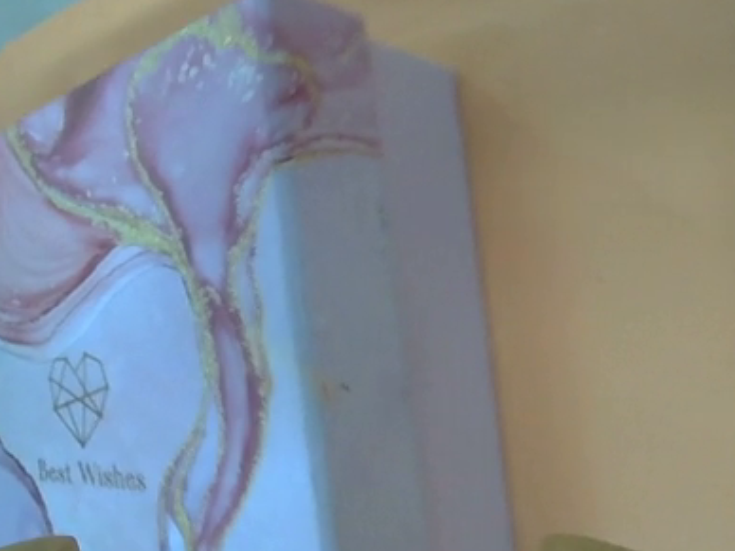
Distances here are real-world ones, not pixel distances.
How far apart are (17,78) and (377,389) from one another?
0.25 m

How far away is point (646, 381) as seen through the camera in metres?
0.16

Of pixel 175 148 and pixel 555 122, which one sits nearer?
pixel 175 148

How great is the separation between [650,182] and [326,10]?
75 mm

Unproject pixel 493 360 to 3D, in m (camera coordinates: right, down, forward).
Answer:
(0.030, 0.021, 0.181)

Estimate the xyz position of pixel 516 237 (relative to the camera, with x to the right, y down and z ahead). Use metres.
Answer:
(0.034, -0.009, 0.177)

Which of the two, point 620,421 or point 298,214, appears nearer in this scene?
point 298,214

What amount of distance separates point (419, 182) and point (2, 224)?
106mm

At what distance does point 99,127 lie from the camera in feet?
0.51

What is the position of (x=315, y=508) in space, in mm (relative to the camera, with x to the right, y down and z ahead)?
(-9, 39, 124)

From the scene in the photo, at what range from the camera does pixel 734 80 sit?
0.15 m

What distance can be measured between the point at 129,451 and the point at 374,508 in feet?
0.19

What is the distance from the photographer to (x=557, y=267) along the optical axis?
0.17 m

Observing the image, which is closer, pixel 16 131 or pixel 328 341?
pixel 328 341

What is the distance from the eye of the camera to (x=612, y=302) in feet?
0.54

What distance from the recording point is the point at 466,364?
16.9cm

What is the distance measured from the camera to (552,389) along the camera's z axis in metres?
0.17

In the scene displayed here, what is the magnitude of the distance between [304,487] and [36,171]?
0.10 meters

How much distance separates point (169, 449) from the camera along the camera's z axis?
0.15m

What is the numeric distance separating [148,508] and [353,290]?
6.5cm

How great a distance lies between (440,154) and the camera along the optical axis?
17.2 cm
